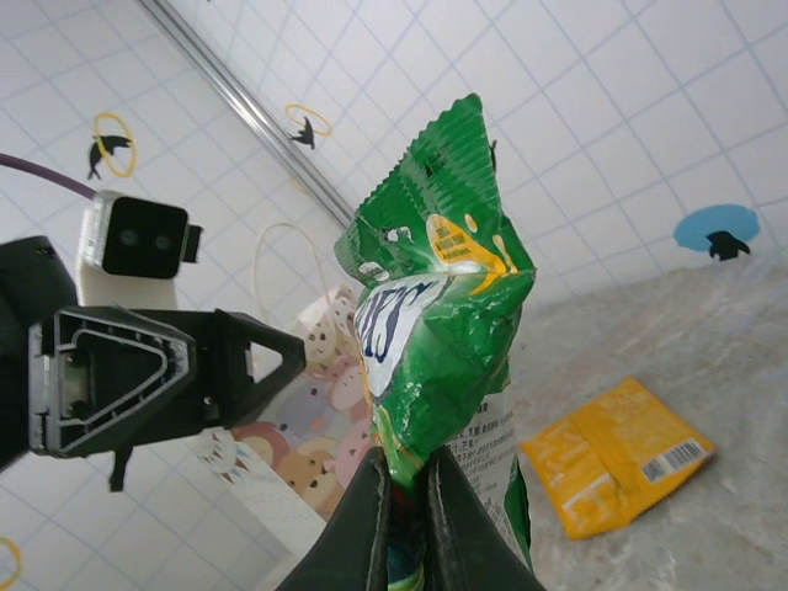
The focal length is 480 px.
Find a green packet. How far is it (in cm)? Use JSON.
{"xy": [441, 264], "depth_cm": 9.4}
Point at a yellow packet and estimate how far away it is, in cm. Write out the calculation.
Pixel: (622, 452)
Edges: (551, 498), (679, 418)
Size in pixels = sqrt((679 - 551)**2 + (498 - 418)**2) = 151 px
Real size ~ 12.6 cm
Depth = focal length * real size / size in pixels = 480 * 12.6 / 151 = 40.1 cm
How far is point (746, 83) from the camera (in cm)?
44.1
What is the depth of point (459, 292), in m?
0.084
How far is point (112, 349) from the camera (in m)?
0.217
